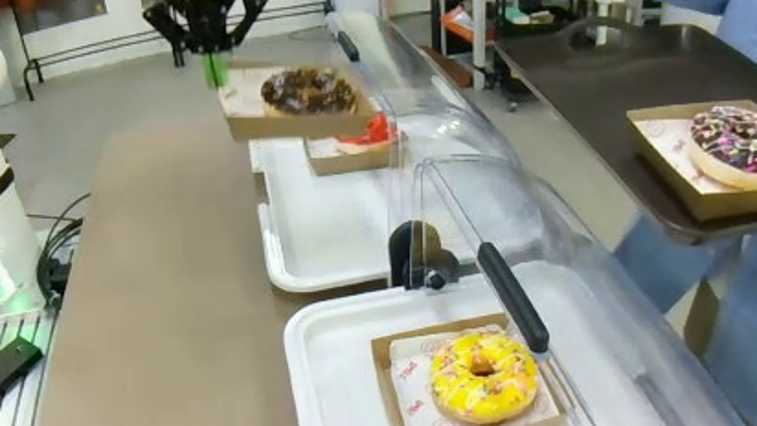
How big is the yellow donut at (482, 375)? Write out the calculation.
Physical size ≈ 8.9 cm
Edge pixels: (432, 379), (537, 379)
Size in pixels = 537 - 432 = 105 px
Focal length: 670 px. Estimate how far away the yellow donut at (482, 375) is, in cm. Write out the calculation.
Distance from the camera = focal length × physical size / size in pixels = 670 × 8.9 / 105 = 56.8 cm
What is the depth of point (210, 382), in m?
0.614
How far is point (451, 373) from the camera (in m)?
0.558
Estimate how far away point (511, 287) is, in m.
0.390
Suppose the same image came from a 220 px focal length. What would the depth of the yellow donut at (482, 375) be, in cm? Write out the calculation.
Distance from the camera = focal length × physical size / size in pixels = 220 × 8.9 / 105 = 18.6 cm
